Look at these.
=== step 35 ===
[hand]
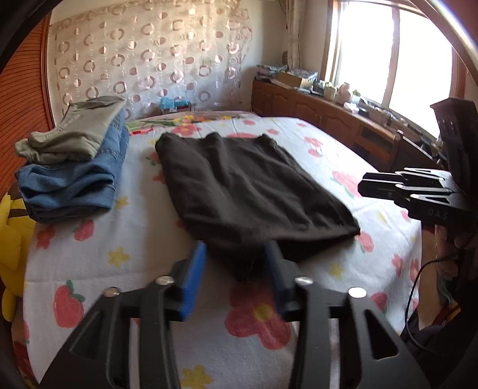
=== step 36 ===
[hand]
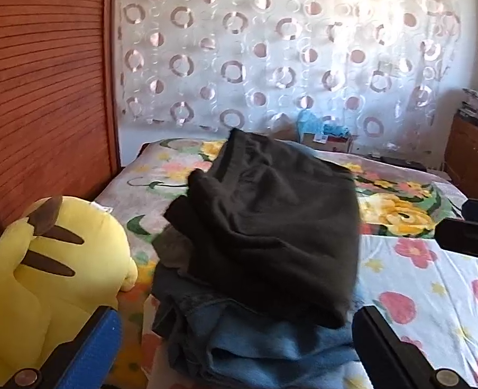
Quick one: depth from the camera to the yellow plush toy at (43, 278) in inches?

16.0

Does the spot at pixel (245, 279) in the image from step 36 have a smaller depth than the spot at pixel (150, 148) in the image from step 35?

yep

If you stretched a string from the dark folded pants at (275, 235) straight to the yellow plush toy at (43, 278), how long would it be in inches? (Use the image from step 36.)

14.8

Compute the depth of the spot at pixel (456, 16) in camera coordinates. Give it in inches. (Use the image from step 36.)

60.1

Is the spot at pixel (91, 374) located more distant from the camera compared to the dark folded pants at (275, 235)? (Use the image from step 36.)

nope

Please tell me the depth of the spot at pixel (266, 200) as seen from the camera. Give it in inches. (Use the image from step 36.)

10.5

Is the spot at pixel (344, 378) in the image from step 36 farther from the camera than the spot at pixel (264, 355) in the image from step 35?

yep

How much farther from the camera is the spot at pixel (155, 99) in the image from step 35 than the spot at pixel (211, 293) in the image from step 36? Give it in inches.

54.7

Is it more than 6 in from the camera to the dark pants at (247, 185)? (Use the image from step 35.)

yep

